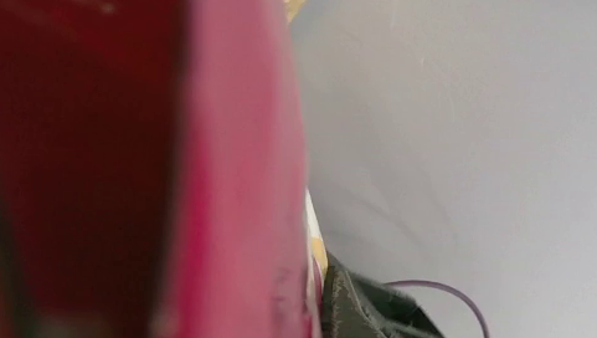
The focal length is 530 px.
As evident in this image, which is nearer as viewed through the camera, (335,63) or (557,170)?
(557,170)

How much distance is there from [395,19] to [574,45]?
22.5 cm

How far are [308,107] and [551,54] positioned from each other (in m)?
0.328

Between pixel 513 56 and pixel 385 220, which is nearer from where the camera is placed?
pixel 513 56

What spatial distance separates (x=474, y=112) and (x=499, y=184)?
98 millimetres

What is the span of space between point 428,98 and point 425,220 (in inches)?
6.43

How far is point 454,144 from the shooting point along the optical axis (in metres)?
0.685

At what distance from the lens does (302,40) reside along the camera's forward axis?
0.754 m

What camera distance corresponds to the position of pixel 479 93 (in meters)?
0.667

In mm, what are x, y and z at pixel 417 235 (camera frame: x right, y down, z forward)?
(164, 91, 716)

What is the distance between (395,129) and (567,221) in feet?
0.823

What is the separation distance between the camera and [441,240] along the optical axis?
704 mm

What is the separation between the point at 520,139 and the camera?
25.69 inches

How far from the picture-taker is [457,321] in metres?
0.708

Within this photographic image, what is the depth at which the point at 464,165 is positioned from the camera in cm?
68.3

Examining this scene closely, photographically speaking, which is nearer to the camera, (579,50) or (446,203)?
(579,50)

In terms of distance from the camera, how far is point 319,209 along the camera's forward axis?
770mm

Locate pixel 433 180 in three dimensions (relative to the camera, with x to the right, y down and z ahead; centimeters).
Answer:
(18.2, 1.6, 70.1)

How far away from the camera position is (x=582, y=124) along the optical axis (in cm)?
62.3

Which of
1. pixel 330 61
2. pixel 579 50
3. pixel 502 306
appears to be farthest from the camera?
pixel 330 61

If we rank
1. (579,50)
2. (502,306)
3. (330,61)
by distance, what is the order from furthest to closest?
(330,61) → (502,306) → (579,50)

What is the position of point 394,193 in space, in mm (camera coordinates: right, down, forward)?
(132, 34, 724)

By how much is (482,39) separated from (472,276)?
1.016 ft
